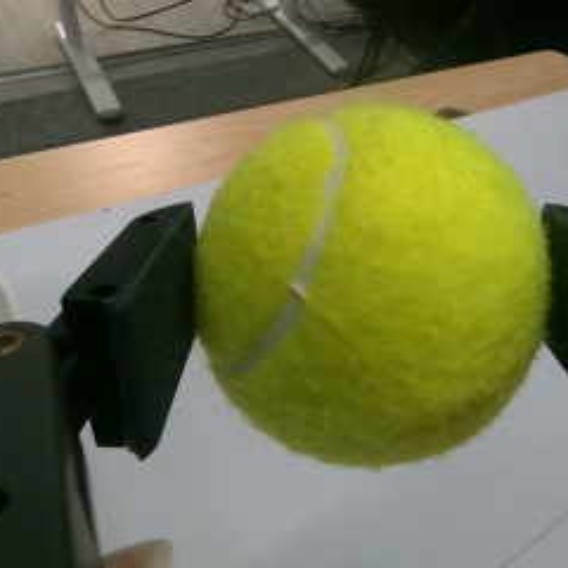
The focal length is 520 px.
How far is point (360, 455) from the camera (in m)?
0.091
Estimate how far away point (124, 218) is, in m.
0.344
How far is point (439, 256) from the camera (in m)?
0.080
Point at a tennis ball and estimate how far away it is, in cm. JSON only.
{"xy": [372, 261], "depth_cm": 8.0}
